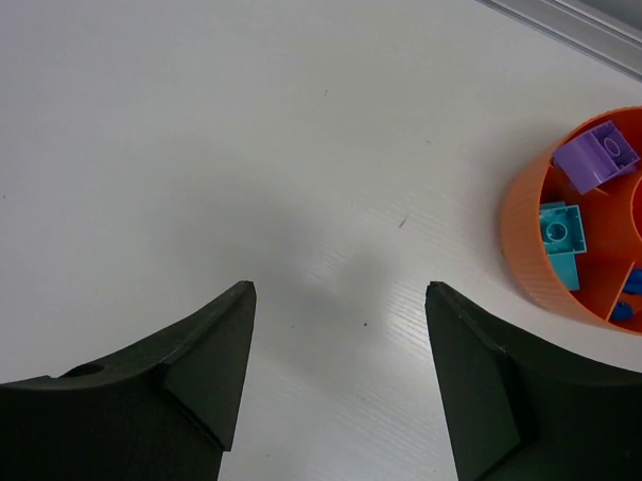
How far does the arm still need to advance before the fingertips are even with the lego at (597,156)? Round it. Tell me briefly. Roughly 12 cm.
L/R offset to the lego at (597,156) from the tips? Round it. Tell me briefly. My estimate is 16 cm right.
